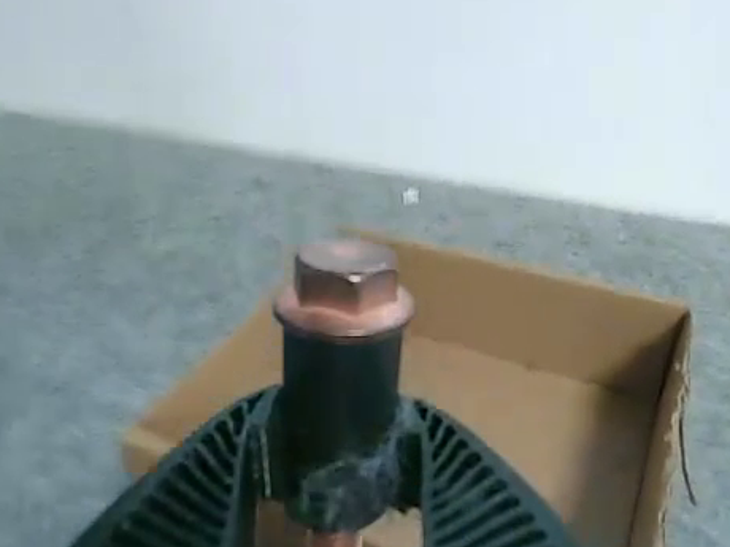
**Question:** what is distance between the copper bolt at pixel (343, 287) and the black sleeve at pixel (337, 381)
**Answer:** Straight-line distance, the copper bolt at pixel (343, 287) to the black sleeve at pixel (337, 381): 0.014 m.

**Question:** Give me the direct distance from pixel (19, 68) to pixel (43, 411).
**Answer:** The straight-line distance between pixel (19, 68) and pixel (43, 411) is 0.388 m.

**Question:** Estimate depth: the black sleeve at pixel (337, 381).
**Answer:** Measured from the camera, the black sleeve at pixel (337, 381) is 0.106 m away.

